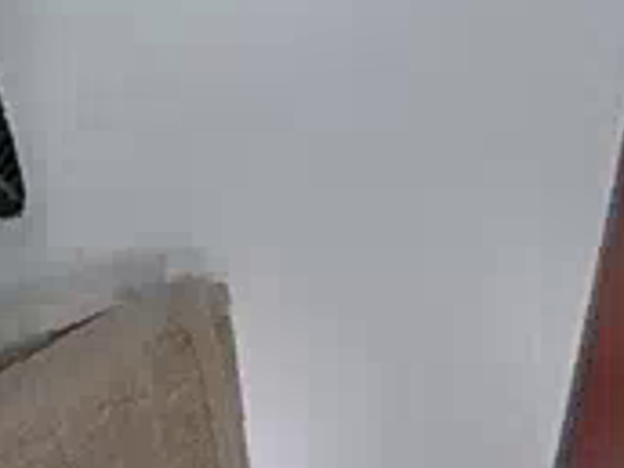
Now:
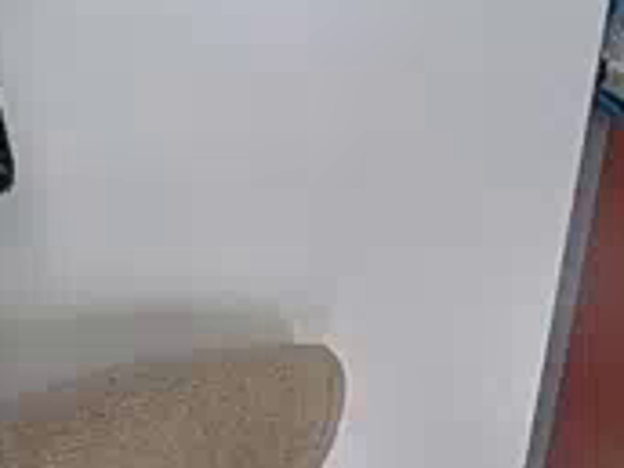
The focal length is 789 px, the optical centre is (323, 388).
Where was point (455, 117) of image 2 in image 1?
[470, 225]
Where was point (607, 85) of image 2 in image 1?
out of view
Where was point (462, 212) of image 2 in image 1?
[476, 314]
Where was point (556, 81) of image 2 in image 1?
[577, 174]
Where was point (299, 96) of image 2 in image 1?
[307, 229]
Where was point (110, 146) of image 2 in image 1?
[109, 307]
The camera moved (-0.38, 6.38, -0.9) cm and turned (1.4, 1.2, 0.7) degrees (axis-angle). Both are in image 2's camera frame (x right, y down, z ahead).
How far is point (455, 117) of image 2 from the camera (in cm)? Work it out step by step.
Same point in image 1: (470, 225)
Lens distortion: small
With the camera's turn undone = (470, 225) rotated by (-1.4, -1.2, -0.7) degrees = (450, 244)
Parallax in y = 244 - 117 = 127 px
Pixels from centre = 244 - 388 = -144 px
Depth = (focal length * move down - pixels from centre * move ahead) / parallax = (789 * 6.38 - (-144) * (-0.9)) / 127 = (5033.82 - 129.6) / 127 = 4904.22 / 127 = 38.6 cm
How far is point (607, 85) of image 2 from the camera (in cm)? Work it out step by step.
Same point in image 1: out of view, so can't triangulate
Depth ~ 182.9 cm
